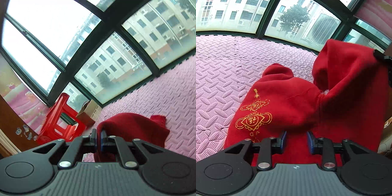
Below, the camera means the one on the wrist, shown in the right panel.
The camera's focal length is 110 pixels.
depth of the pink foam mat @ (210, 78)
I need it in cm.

24.1

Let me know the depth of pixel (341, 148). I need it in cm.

8.5

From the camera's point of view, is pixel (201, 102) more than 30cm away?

no

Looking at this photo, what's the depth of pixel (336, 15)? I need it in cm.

67.6

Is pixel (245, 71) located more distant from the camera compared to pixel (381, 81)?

yes

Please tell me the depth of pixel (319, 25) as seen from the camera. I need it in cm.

74.6

